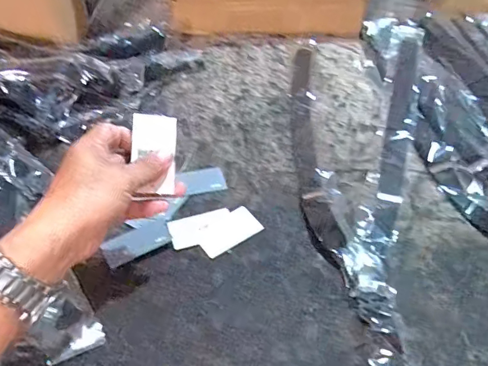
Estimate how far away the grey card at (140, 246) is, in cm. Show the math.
Edge pixels: (103, 256), (167, 227)
Physical span ≈ 7.5 cm
Span in pixels = √((167 − 103)² + (256 − 227)²) = 70 px
Focal length ≈ 440 px
Distance = focal length × physical span / span in pixels = 440 × 7.5 / 70 = 47.1 cm
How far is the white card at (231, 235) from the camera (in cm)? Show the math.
Edge pixels: (201, 248), (254, 216)
Physical span ≈ 6.8 cm
Span in pixels = √((254 − 201)² + (248 − 216)²) = 62 px
Distance = focal length × physical span / span in pixels = 440 × 6.8 / 62 = 48.3 cm
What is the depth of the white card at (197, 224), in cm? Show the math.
Edge pixels: (167, 228), (229, 212)
Physical span ≈ 7.1 cm
Span in pixels = √((229 − 167)² + (228 − 212)²) = 64 px
Distance = focal length × physical span / span in pixels = 440 × 7.1 / 64 = 48.8 cm
